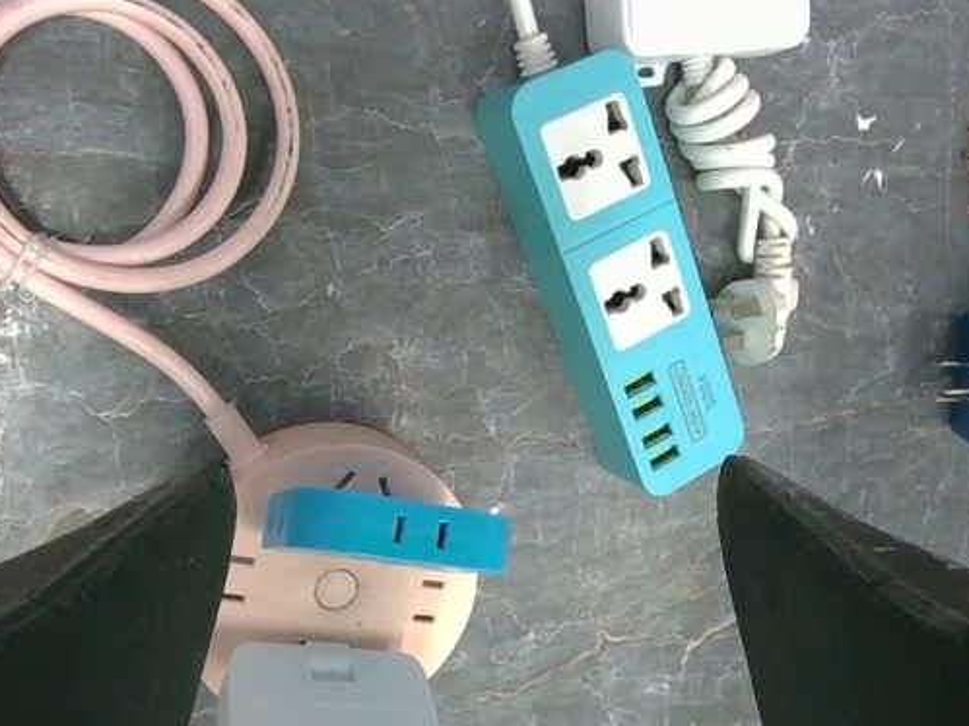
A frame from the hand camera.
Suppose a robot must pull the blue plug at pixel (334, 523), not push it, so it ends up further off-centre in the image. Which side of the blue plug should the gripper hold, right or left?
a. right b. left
b

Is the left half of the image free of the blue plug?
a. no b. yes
a

